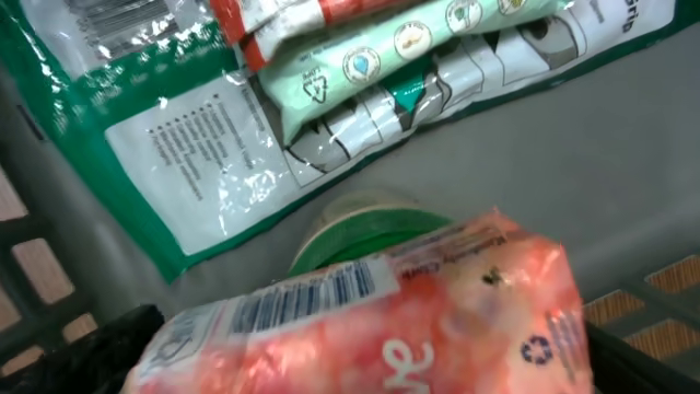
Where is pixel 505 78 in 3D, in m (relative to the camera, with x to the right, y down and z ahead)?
(0.065, -0.050, 0.149)

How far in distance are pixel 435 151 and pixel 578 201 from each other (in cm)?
7.5

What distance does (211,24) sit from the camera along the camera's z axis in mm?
137

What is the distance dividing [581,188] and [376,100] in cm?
10.9

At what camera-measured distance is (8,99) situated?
0.140m

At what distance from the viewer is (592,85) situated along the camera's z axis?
164mm

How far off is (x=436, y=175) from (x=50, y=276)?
165mm

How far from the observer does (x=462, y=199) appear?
16.5 cm

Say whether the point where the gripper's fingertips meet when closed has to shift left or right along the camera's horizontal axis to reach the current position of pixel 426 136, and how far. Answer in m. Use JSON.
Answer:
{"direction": "right", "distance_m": 0.034}

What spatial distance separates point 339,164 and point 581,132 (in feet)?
0.382

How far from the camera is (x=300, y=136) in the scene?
5.65 inches

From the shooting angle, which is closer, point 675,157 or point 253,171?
point 253,171

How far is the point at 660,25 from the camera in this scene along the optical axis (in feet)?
0.523

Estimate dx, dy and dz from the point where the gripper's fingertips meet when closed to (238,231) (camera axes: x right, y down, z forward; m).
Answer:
(-0.047, -0.019, 0.056)

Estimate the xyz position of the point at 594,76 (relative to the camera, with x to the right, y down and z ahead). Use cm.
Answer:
(11.3, -5.6, 16.4)

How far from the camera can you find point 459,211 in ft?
0.543

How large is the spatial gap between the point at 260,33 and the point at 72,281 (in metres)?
0.126

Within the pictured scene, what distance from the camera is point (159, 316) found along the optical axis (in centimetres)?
8.5

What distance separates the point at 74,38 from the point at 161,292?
108 mm

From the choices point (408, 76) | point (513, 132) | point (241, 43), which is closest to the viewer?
point (241, 43)

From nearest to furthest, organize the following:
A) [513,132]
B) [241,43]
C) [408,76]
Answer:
[241,43], [408,76], [513,132]

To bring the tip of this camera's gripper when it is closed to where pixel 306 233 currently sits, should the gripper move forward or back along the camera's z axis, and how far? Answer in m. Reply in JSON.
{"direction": "forward", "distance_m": 0.059}

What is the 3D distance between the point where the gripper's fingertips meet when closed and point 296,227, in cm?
7.2

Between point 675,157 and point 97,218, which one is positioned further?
point 675,157

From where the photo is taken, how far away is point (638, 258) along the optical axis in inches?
6.41

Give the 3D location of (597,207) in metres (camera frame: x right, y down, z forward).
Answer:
(0.119, 0.005, 0.170)
